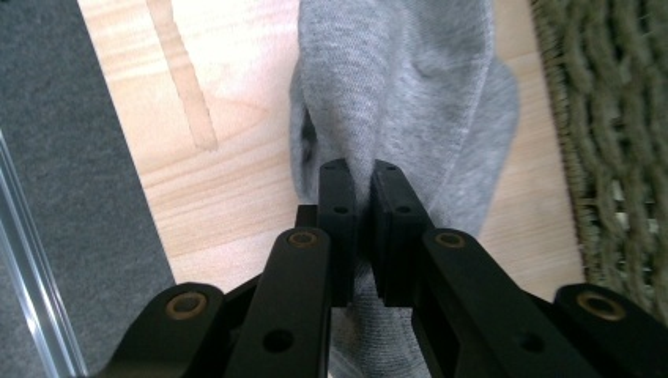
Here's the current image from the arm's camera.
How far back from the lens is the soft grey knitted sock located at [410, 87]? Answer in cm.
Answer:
12.4
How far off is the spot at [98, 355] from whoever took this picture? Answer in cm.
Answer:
83.8
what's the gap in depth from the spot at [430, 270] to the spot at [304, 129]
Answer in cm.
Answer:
5.6
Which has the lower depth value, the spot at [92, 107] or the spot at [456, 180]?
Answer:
spot at [456, 180]
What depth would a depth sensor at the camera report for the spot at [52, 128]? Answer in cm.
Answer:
76.9
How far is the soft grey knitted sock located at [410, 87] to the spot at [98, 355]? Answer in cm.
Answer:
104.0
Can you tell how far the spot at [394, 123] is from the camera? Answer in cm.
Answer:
12.3
